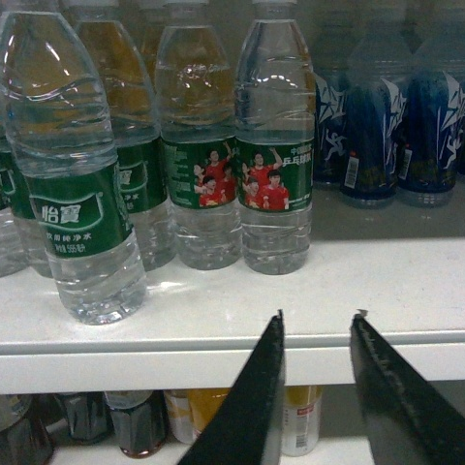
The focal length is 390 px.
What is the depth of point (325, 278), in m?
0.34
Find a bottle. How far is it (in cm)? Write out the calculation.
Pixel: (274, 86)
Edges: (236, 137), (313, 137)
Size in the image = 313 - 236 = 77 px
True size ≈ 5.8 cm
Depth = focal length · true size / size in the image = 390 · 5.8 / 77 = 29.4 cm
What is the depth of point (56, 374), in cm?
27.5
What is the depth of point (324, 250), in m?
0.38
